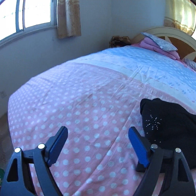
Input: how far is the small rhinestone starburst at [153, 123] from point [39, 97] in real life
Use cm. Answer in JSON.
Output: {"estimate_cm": 27.5}
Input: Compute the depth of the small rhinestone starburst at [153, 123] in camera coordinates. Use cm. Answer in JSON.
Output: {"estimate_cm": 13.0}
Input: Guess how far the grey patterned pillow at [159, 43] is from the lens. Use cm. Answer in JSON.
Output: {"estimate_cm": 80.9}
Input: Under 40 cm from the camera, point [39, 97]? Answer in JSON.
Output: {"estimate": true}
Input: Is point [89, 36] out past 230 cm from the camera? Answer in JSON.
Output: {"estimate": false}
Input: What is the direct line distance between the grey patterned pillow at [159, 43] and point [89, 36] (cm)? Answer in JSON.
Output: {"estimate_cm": 103.2}
